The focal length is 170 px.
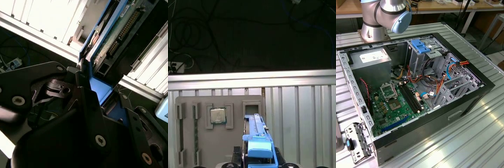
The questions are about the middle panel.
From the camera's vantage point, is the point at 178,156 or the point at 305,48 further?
the point at 305,48

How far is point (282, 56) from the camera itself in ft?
4.086

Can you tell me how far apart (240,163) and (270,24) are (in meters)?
1.231

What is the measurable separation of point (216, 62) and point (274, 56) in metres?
0.417

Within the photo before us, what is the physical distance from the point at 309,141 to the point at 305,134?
1.9 centimetres

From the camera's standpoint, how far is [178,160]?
0.372 meters

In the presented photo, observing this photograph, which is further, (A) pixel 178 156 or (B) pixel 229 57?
(B) pixel 229 57

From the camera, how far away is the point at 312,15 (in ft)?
4.118

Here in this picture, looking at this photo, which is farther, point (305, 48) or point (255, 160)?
point (305, 48)

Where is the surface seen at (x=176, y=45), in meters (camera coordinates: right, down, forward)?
(-0.541, -0.275, 1.216)

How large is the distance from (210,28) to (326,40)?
2.759ft

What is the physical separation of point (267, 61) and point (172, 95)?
35.81 inches

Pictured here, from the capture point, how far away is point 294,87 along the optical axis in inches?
16.21

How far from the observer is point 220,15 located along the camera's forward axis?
1.227m

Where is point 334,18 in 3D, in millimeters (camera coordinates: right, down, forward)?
(596, -474, 1262)

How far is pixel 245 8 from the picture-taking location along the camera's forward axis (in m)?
1.234

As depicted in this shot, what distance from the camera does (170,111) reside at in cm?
40.1

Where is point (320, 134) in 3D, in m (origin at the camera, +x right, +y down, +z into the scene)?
(0.165, 0.121, 0.413)

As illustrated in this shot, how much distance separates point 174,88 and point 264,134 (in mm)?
317

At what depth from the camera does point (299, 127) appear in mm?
411

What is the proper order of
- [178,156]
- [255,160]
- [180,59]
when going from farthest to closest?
[180,59]
[178,156]
[255,160]

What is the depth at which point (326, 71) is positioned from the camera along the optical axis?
1.351 ft

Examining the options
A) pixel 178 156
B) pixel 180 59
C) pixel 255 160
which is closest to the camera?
pixel 255 160
